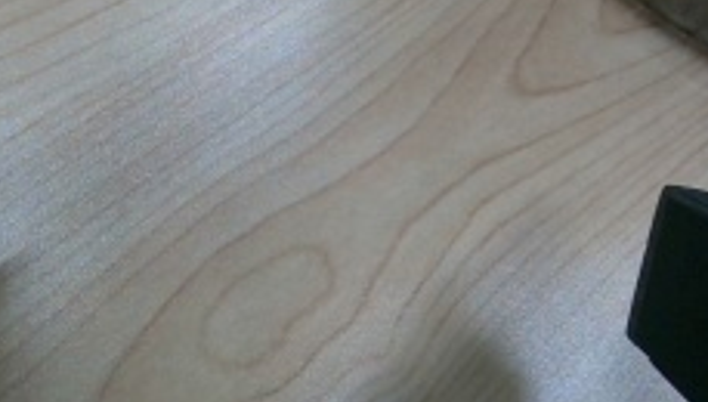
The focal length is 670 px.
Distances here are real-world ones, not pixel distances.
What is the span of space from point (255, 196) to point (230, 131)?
1.3cm

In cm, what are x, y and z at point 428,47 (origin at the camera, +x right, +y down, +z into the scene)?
(1.4, -3.0, 13.3)

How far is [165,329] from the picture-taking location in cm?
9.8

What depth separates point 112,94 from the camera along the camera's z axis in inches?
4.32

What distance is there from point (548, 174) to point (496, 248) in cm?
2.0

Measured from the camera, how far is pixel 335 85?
124mm

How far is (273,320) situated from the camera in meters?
0.104

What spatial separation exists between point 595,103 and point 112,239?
9.6 centimetres

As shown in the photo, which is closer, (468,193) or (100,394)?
(100,394)

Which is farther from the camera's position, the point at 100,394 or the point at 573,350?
the point at 573,350

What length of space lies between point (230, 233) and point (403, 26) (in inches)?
2.20

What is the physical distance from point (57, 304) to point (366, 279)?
49 mm

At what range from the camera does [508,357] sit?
11.3 cm

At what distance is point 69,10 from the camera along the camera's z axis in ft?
0.372

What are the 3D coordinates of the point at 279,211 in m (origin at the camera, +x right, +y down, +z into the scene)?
(-0.012, 0.002, 0.111)

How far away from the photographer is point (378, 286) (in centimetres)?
11.1

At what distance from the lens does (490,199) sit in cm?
12.4

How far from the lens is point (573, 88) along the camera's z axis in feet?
0.459

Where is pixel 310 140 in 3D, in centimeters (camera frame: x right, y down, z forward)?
(-0.8, -1.1, 11.8)

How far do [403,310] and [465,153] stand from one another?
0.108ft
